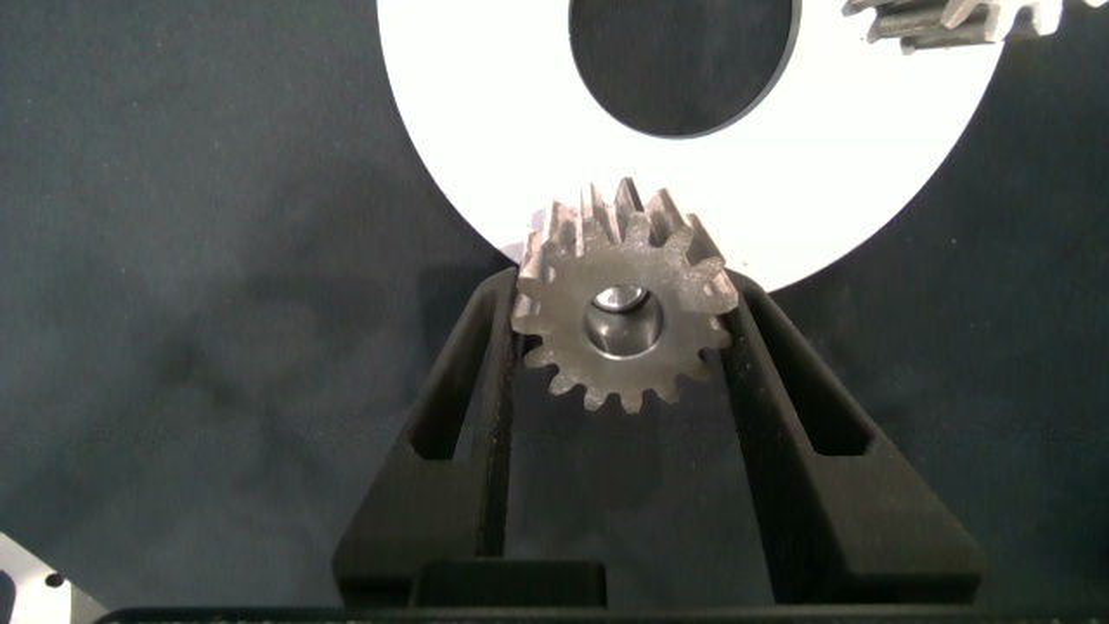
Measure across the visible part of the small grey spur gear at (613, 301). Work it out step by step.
True size ≈ 3.6 cm
Endpoints: (534, 335), (721, 256)
Apparent size = sqrt((721 - 534)^2 + (335 - 256)^2) = 203 px
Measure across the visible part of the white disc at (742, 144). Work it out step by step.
True size ≈ 12.5 cm
Endpoints: (415, 144), (952, 144)
Apparent size = 952 - 415 = 537 px
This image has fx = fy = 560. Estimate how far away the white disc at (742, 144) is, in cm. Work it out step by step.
Depth = focal length * true size / apparent size = 560 * 12.5 / 537 = 13.0 cm
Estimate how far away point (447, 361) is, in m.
0.092
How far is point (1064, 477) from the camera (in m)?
0.168
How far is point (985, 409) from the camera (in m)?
0.160
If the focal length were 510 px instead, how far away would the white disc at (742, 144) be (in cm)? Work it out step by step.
Depth = focal length * true size / apparent size = 510 * 12.5 / 537 = 11.9 cm
